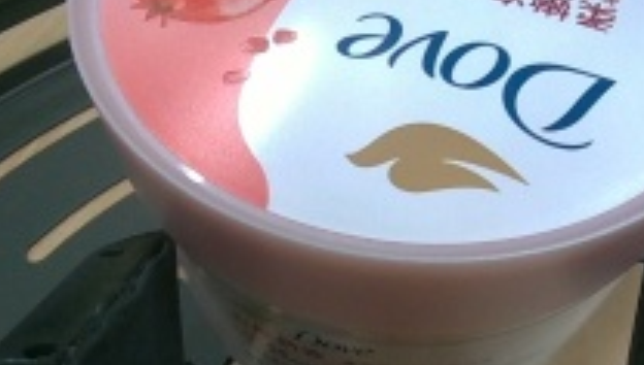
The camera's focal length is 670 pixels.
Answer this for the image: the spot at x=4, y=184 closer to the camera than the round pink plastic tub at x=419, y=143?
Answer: No.
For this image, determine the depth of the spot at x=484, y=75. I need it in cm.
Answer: 7.6 centimeters.
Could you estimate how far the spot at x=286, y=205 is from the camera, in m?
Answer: 0.068 meters.
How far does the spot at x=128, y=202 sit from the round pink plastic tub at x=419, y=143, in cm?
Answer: 17.5 centimeters.
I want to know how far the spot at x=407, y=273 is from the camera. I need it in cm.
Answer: 6.5 centimeters.
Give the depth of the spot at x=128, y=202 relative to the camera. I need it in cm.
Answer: 22.9 centimeters.
